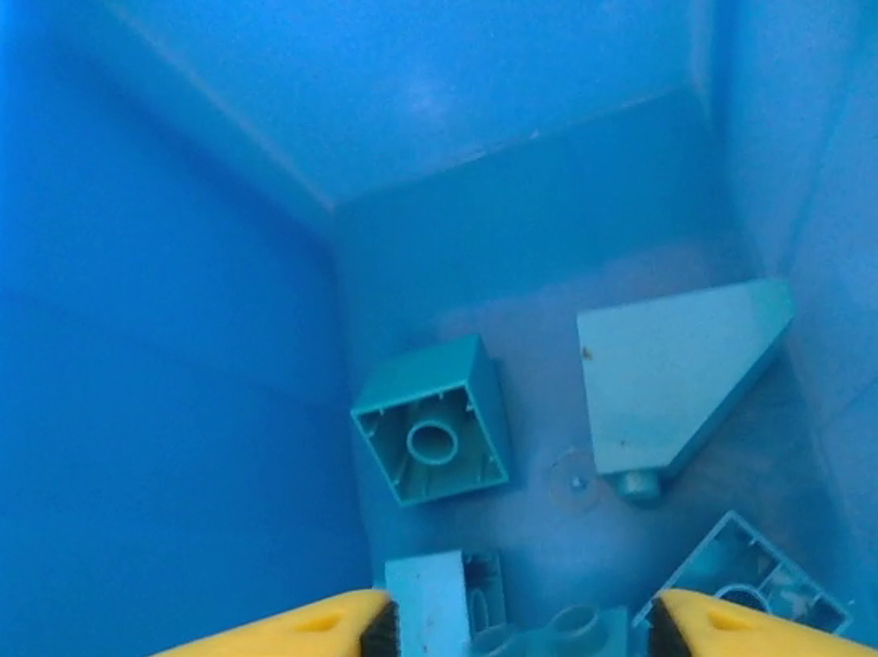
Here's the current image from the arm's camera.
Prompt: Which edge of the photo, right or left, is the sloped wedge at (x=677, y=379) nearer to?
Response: Right

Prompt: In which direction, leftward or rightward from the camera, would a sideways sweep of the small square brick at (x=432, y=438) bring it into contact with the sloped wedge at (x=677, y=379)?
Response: Rightward

